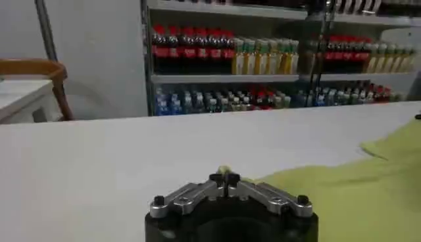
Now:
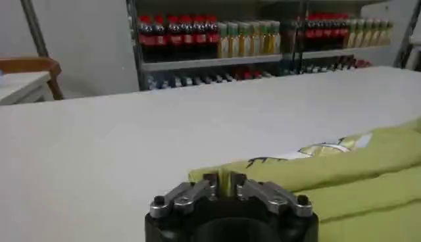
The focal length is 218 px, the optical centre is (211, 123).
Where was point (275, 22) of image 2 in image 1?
[293, 41]
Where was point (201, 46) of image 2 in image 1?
[215, 61]
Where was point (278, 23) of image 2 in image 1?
[297, 42]
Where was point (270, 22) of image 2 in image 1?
[288, 40]
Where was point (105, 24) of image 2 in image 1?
[118, 31]
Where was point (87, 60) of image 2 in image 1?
[96, 66]
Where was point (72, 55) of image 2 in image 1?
[81, 60]
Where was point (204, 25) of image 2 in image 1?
[220, 40]
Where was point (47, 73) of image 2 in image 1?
[50, 81]
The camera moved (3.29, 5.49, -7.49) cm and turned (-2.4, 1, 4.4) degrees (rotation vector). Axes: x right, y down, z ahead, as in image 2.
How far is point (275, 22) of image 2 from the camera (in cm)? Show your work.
Match in image 1: (293, 41)
Lens distortion: small
Without the rotation = (293, 41) rotated by (2.4, -1, -4.4) degrees = (283, 25)
Parallax in x = 283 - 275 = 8 px, too small to triangulate
Depth ≈ 136.7 cm
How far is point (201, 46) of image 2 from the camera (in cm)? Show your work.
Match in image 1: (215, 61)
Lens distortion: small
Without the rotation = (215, 61) rotated by (2.4, -1, -4.4) degrees = (206, 51)
Parallax in x = 206 - 201 = 5 px, too small to triangulate
Depth ≈ 129.2 cm
